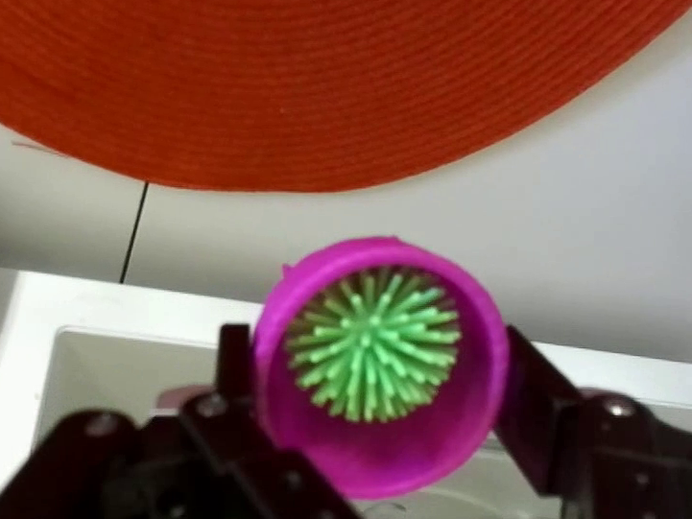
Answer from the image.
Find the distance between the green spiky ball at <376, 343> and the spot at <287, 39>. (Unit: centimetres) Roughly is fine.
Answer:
~16 centimetres
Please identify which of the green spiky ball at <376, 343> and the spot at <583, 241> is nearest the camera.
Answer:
The green spiky ball at <376, 343>, I think.
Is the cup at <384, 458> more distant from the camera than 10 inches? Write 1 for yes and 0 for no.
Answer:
0
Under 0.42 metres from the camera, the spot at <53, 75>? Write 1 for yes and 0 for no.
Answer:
1
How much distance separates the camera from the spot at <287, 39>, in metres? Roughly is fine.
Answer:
That's 0.28 metres.
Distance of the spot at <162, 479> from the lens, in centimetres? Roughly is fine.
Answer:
That's 11 centimetres.
